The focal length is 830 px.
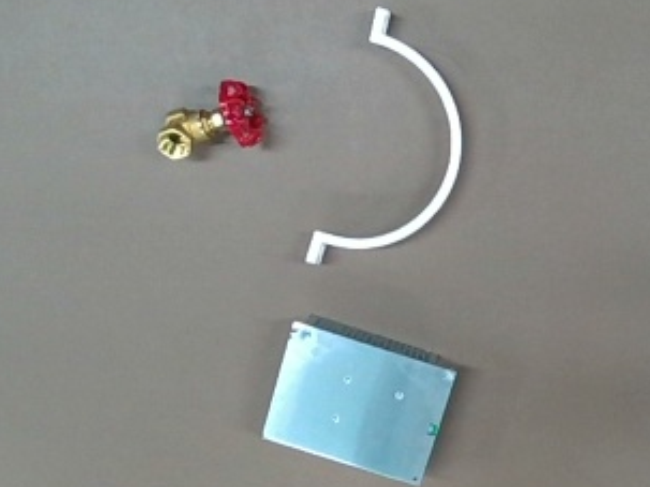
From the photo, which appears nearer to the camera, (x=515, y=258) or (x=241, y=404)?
(x=515, y=258)

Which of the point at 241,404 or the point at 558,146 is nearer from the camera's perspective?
the point at 558,146

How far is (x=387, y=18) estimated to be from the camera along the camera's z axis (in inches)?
24.57

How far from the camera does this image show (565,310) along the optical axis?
63.8 cm

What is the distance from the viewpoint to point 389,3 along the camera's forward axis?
63.5 centimetres

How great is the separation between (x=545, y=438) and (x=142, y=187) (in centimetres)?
38.1

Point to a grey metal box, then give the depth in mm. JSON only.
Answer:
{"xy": [363, 400], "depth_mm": 638}

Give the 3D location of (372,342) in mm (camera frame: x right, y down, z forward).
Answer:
(38, 77, 647)

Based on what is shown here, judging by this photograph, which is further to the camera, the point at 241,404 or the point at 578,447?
the point at 241,404

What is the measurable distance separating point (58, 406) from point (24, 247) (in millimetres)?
135

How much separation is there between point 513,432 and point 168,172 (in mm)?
346

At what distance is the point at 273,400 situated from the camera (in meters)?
0.651

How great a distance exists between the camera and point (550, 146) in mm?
626

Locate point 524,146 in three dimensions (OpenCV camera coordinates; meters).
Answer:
(0.154, -0.074, 0.629)

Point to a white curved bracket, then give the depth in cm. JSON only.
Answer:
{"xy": [455, 151], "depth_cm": 62.2}

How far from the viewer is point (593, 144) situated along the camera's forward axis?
62.0 cm

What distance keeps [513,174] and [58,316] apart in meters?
0.387

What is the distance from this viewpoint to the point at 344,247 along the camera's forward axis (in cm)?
66.3

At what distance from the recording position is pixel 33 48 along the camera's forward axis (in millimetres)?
687

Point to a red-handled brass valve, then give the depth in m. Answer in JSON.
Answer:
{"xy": [215, 125], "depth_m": 0.642}
